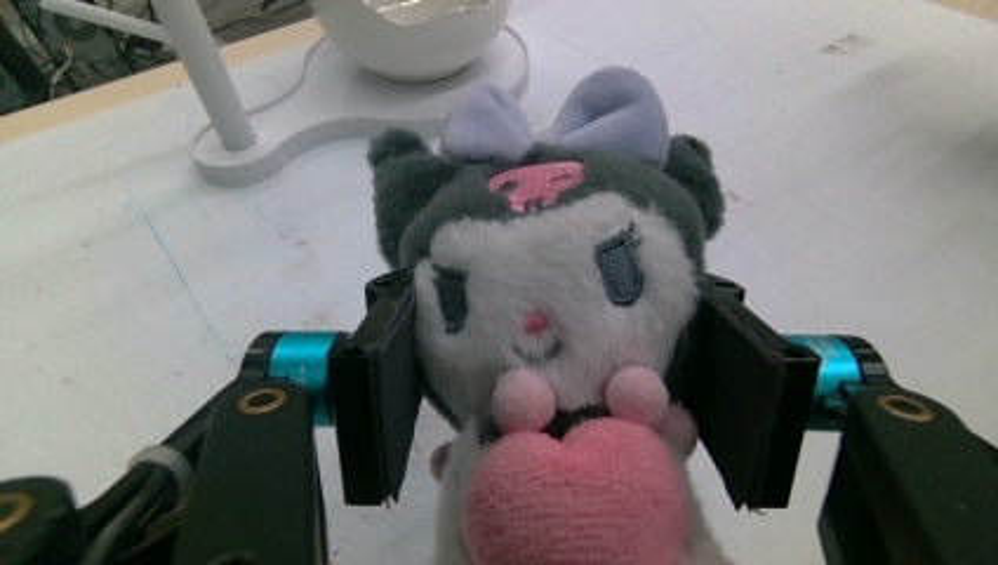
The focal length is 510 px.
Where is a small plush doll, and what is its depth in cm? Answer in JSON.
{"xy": [549, 227], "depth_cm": 8.4}
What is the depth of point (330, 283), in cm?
26.4
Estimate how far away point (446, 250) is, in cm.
8.8
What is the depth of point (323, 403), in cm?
7.7
